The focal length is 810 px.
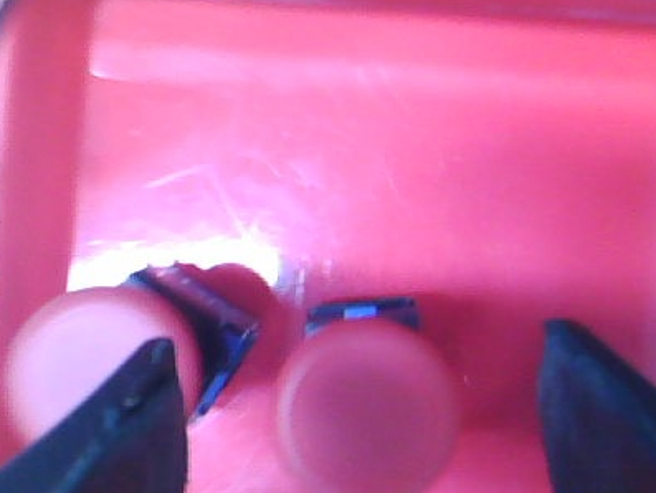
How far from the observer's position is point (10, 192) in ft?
0.734

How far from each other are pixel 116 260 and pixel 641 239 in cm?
15.6

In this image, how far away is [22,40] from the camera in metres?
0.221

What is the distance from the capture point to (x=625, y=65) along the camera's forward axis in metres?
0.238

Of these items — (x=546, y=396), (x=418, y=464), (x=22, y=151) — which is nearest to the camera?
(x=546, y=396)

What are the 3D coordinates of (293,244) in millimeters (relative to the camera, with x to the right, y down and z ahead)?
(-10, -1, 244)

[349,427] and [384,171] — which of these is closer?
[349,427]

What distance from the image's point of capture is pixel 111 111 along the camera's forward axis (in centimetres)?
24.5

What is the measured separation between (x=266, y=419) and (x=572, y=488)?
5.93 inches

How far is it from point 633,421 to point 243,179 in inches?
6.77

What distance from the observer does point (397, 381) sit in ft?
0.552

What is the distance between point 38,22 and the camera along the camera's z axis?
225mm

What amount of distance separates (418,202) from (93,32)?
11.1 cm

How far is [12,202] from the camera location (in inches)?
8.85

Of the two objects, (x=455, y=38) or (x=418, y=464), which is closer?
(x=418, y=464)

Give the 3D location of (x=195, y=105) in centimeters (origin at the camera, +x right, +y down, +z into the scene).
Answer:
(-4.0, -4.3, 24.5)

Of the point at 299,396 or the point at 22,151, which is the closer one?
the point at 299,396

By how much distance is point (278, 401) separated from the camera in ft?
0.564

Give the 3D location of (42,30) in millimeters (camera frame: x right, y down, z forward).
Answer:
(-80, -60, 227)

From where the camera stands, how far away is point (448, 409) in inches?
6.64

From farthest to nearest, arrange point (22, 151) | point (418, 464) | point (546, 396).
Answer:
point (22, 151) > point (418, 464) > point (546, 396)

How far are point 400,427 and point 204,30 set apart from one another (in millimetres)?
137

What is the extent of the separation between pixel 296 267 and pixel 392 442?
3.36 inches
